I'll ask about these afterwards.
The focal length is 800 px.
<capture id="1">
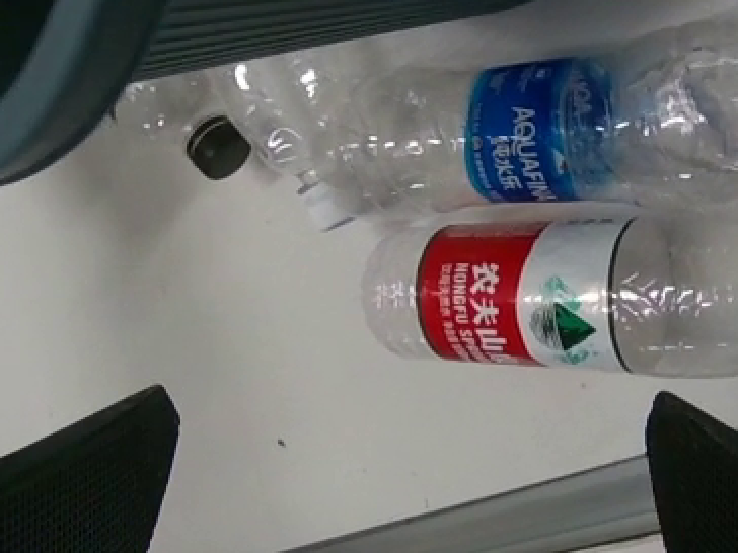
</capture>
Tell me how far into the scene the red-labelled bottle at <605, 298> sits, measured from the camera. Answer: That's 0.288 metres.
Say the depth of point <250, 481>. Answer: The depth is 0.571 metres.
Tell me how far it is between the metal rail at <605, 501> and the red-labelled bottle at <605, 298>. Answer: I'd say 0.147 metres.
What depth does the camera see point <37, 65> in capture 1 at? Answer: 0.136 metres, roughly.
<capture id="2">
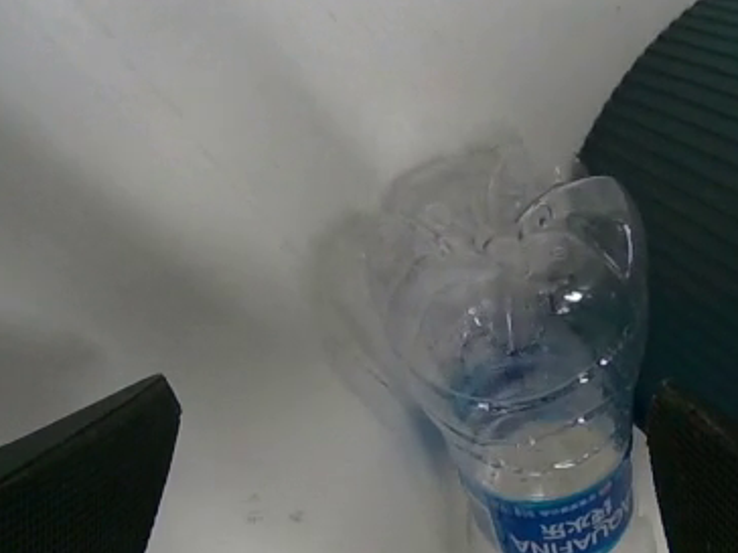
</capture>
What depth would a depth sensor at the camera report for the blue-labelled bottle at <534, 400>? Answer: Roughly 0.185 metres from the viewpoint.
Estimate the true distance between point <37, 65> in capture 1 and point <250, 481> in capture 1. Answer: I'd say 0.472 metres.
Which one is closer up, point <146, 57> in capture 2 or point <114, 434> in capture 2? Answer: Point <114, 434> in capture 2.
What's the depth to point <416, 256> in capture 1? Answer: Somewhere near 0.349 metres.
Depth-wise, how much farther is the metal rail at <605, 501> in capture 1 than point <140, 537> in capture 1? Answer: Approximately 0.252 metres.
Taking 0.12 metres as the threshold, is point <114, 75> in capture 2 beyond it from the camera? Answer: Yes
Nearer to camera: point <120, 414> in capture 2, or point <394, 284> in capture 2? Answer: Point <120, 414> in capture 2 is in front.
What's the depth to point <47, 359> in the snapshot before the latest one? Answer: It's 0.701 metres away.
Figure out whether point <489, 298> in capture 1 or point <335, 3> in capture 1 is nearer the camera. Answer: Point <335, 3> in capture 1, it seems.
